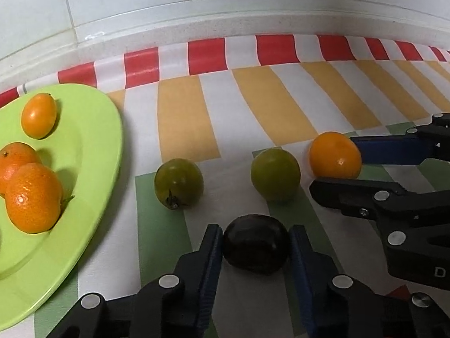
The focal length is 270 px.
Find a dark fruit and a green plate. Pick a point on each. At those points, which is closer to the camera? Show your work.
Dark fruit: pixel (256, 249), depth ≈ 10.9 cm
Green plate: pixel (94, 148), depth ≈ 15.0 cm
Compare the depths: 10.9 < 15.0
Closer: dark fruit
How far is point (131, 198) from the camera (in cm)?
14.5
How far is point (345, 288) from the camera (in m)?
0.07
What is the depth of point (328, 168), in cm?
14.4
